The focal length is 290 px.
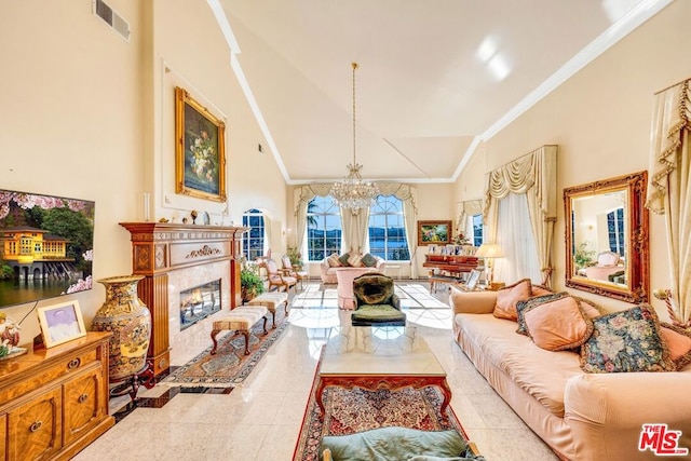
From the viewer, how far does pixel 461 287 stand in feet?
20.1

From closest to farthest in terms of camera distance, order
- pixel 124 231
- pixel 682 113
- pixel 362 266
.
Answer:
pixel 682 113 < pixel 124 231 < pixel 362 266

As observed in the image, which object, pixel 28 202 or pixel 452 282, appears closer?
pixel 28 202

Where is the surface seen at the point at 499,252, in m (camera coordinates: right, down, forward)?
(2.56, 0.36, 4.88)

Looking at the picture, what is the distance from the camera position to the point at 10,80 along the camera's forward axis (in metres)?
2.13

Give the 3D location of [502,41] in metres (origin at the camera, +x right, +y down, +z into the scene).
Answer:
(1.82, -2.19, 3.40)

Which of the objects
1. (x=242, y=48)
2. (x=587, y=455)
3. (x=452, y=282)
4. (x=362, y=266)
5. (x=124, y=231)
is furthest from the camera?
(x=362, y=266)

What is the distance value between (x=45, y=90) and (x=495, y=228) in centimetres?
609

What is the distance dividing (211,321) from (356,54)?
469cm

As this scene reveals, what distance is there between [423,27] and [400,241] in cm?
752

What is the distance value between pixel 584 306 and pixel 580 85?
95.4 inches

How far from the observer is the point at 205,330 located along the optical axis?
14.5 feet

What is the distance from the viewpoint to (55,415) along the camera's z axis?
2.02m

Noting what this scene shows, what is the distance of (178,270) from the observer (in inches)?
150

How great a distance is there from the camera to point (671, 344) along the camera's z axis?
7.07 feet

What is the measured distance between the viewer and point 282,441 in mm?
2277

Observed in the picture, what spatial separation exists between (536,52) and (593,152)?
1.33m

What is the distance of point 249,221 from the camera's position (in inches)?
341

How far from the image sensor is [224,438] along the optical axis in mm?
2311

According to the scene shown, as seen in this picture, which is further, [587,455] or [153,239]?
[153,239]

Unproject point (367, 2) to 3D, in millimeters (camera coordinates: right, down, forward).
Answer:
(257, -2648, 3408)

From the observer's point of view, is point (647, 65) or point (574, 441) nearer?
point (574, 441)

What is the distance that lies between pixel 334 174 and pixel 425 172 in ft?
9.93
